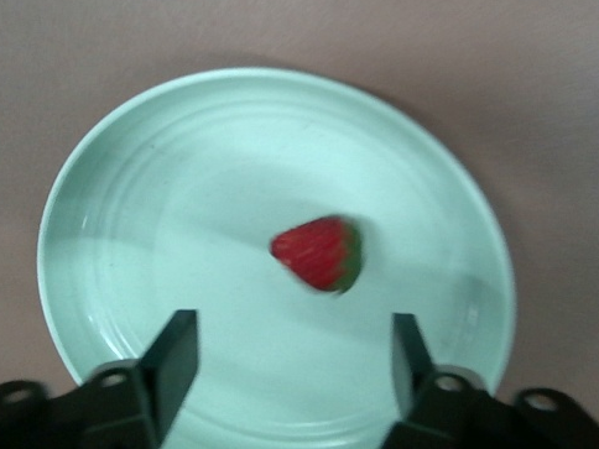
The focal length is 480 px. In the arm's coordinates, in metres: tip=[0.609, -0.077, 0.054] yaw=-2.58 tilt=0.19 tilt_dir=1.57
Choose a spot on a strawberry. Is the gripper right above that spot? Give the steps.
Strawberry: pixel (322, 250)
Spot straight below the gripper: (309, 293)
Offset right in the image ≈ 0.006 m
Offset up in the image ≈ 0.021 m
Image right, in the arm's axes = (cos(yaw), sin(yaw)) = (cos(-2.58), sin(-2.58)) = (-0.846, -0.533)
Image up, in the arm's axes = (-sin(yaw), cos(yaw)) = (0.533, -0.846)
Move = offset right × image right + offset up × image up = 0.006 × (-0.846, -0.533) + 0.021 × (0.533, -0.846) = (0.006, -0.021) m
New position = tip + move = (0.609, -0.077) + (0.006, -0.021) = (0.615, -0.098) m
Length of the move = √(0.006² + (-0.021)²) = 0.022 m
Lined up (within 0.02 m)? 0.022 ≥ 0.02, so no
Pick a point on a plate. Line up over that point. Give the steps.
Plate: pixel (173, 196)
Spot straight below the gripper: (309, 293)
Offset right in the image ≈ -0.061 m
Offset up in the image ≈ 0.038 m
Image right, in the arm's axes = (cos(yaw), sin(yaw)) = (cos(-2.58), sin(-2.58)) = (-0.846, -0.533)
Image up, in the arm's axes = (-sin(yaw), cos(yaw)) = (0.533, -0.846)
Move = offset right × image right + offset up × image up = -0.061 × (-0.846, -0.533) + 0.038 × (0.533, -0.846) = (0.072, 0.000) m
New position = tip + move = (0.609, -0.077) + (0.072, 0.000) = (0.681, -0.077) m
Length of the move = √(0.072² + 0.000²) = 0.072 m
Lined up before the move (within 0.02 m)? 0.072 ≥ 0.02, so no
